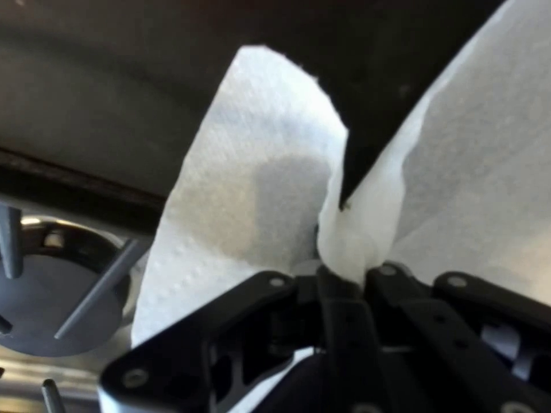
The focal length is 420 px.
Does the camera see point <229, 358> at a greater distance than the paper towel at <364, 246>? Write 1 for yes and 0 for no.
0
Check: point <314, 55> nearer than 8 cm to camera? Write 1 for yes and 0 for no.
0
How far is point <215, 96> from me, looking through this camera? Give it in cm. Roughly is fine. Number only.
13
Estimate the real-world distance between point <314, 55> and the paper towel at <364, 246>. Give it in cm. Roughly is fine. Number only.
7
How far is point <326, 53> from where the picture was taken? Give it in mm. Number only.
131
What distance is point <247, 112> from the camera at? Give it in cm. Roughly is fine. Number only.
14
